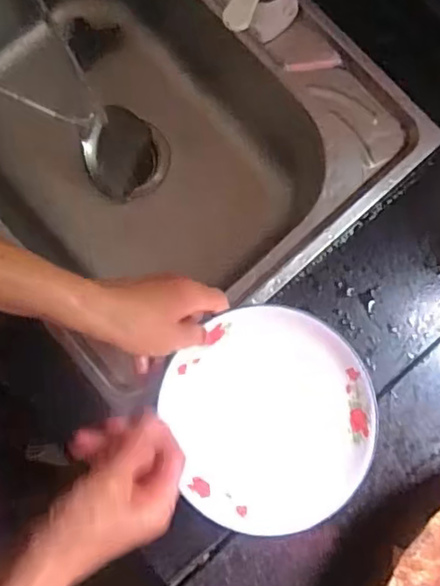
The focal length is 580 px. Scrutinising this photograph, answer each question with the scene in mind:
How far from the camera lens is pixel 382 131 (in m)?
0.571

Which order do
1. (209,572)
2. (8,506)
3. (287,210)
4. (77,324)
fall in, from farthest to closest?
(287,210) → (8,506) → (209,572) → (77,324)

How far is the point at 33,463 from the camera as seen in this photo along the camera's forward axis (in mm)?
635

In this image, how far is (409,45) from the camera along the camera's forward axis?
564 millimetres

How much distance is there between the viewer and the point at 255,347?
21.01 inches

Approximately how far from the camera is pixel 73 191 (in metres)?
0.708

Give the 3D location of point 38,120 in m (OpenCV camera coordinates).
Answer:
(-0.211, -0.201, 0.651)

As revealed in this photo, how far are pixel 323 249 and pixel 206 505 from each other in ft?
0.822

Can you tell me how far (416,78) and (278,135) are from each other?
38.1cm

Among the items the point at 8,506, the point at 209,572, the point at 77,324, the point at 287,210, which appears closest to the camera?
the point at 77,324

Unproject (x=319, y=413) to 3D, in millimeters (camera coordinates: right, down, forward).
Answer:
(88, 105, 530)

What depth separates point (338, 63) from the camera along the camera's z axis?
0.583 m

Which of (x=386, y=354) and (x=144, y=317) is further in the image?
(x=386, y=354)

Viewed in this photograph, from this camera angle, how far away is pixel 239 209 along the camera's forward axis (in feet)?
2.397

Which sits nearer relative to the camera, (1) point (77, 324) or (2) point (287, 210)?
(1) point (77, 324)

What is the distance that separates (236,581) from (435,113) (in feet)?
1.565

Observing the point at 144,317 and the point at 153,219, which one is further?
the point at 153,219

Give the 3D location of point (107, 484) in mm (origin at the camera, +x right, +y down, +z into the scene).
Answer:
(-79, 131, 413)

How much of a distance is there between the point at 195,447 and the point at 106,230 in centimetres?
32.4

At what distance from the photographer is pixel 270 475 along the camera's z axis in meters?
0.526

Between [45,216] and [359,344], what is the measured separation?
410 millimetres

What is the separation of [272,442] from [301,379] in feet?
0.201

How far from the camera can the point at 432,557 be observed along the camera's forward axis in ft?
1.513
